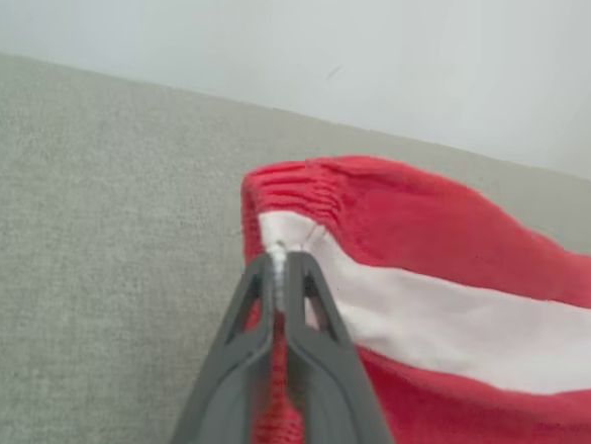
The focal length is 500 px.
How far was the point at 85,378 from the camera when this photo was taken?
5.67 inches

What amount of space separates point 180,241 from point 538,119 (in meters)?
0.651

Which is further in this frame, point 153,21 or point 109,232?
point 153,21

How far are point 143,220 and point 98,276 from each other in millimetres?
38

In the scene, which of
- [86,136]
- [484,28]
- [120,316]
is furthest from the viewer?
[484,28]

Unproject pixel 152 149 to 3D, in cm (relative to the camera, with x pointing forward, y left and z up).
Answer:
(25.6, 7.6, 3.8)

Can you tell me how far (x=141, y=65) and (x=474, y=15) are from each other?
0.385 meters

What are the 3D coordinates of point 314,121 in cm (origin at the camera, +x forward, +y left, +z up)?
(41.3, -1.4, 8.3)

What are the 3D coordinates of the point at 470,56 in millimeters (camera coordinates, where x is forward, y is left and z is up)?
(615, -213, 203)

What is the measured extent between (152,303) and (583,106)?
737 mm

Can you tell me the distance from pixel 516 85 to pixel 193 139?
0.528m

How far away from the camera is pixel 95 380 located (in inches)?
5.71

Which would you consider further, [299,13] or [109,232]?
[299,13]

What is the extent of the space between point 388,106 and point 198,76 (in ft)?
0.785

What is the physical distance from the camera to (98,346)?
0.506ft

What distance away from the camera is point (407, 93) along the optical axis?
0.617 meters

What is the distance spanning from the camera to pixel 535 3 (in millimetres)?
602

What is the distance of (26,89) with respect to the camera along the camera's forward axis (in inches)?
10.31

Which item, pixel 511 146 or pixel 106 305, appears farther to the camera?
pixel 511 146

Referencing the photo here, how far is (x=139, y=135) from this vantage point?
26.5 cm

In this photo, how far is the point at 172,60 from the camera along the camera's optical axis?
50.0cm

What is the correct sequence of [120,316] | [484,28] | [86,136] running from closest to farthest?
[120,316], [86,136], [484,28]

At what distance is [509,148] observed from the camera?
0.719m
